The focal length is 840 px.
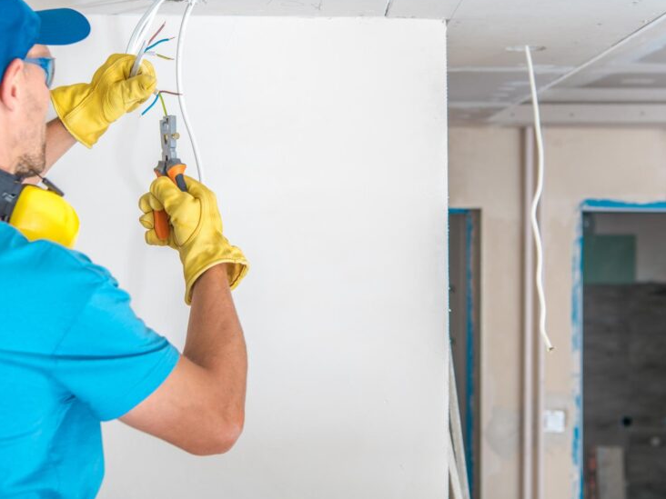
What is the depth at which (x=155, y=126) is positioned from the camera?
1690 mm

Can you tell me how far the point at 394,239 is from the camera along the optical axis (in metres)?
1.72

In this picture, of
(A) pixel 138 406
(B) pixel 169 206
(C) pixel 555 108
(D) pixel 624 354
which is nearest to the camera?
(A) pixel 138 406

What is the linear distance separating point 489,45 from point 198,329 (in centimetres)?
119

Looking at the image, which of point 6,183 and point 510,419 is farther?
point 510,419

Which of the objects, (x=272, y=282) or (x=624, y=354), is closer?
(x=272, y=282)

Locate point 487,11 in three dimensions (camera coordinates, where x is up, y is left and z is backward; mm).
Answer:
(471, -305, -1648)

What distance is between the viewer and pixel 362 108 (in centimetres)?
171

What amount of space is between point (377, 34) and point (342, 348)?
65 cm

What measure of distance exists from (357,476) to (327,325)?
1.04 feet

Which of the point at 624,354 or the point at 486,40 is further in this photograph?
the point at 624,354

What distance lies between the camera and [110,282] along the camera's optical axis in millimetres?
1091

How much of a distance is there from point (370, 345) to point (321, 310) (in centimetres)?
12

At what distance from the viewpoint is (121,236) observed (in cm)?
170

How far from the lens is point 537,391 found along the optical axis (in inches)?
170

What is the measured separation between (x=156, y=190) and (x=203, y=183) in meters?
0.23

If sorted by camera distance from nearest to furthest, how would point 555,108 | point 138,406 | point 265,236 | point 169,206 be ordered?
point 138,406 → point 169,206 → point 265,236 → point 555,108

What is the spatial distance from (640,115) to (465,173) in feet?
3.02

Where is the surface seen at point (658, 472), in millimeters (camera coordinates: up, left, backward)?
(-1832, -2676, -6961)

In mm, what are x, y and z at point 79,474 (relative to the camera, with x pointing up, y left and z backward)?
(-313, 353, -1178)

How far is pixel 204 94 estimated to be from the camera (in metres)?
1.69

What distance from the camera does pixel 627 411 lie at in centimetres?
692

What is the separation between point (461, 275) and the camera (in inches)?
184
